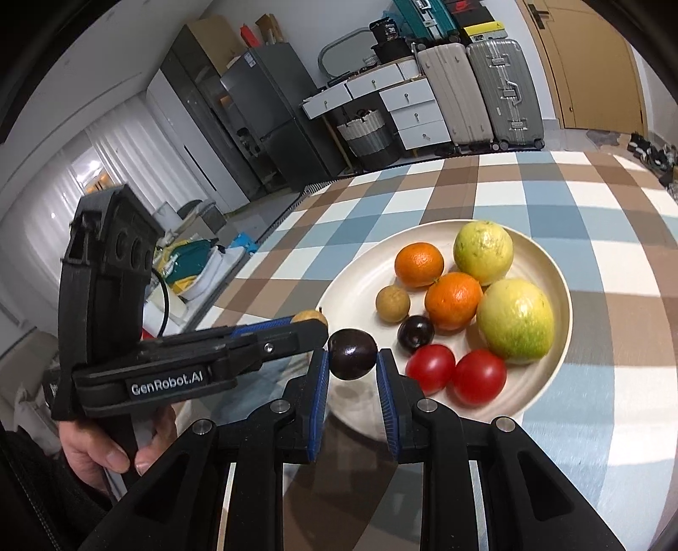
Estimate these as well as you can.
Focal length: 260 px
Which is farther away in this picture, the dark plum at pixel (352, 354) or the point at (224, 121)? The point at (224, 121)
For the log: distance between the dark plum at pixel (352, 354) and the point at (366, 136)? Roughly 2.08m
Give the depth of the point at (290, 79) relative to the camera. Roughly 1.63m
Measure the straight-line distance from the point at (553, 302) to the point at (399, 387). Roughly 0.13m
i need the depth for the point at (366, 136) Roughly 1.77m
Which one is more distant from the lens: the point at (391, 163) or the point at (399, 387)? The point at (391, 163)
